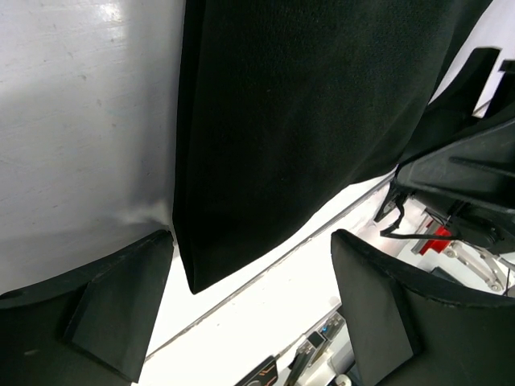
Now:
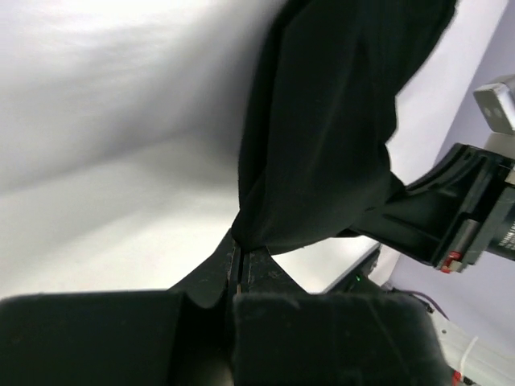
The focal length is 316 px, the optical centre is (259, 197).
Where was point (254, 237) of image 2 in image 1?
on the gripper
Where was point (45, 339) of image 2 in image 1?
on the gripper
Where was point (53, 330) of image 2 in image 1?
on the gripper
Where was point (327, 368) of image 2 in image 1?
on the gripper
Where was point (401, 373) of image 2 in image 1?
on the gripper
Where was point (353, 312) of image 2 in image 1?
on the gripper
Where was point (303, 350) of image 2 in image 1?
on the gripper
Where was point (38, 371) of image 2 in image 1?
on the gripper
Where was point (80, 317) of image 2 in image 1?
on the gripper
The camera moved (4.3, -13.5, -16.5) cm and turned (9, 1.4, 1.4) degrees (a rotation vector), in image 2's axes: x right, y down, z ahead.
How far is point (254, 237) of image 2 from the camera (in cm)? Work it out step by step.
In image 1: it moves with the camera, so can't triangulate
Depth ≈ 12.2 cm
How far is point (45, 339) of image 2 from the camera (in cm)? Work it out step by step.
In image 1: it moves with the camera, so can't triangulate
Depth ≈ 3.1 cm
